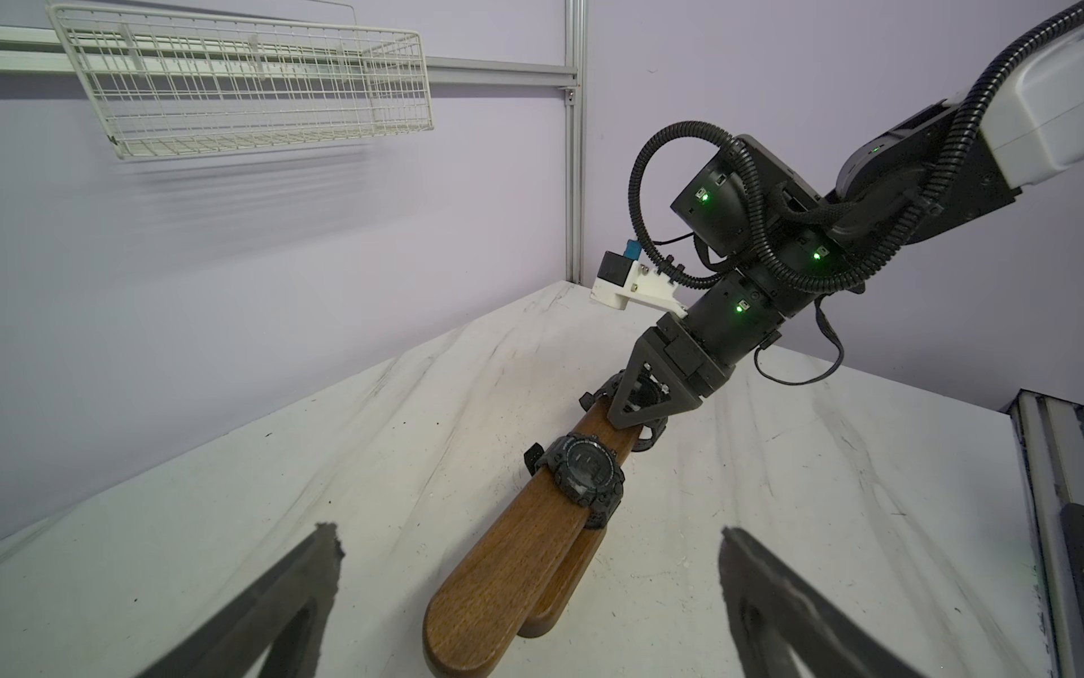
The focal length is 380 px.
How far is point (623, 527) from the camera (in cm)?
35.7
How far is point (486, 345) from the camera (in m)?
0.654
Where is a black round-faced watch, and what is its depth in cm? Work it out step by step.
Position in the image: (589, 476)
Opposite edges: (563, 492), (607, 447)
Span in the image = sqrt((607 - 563)^2 + (492 - 447)^2) = 63 px
Actual span: about 5.0 cm
Distance = focal length * actual span / span in the image = 380 * 5.0 / 63 = 30.2 cm
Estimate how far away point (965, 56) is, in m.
0.434
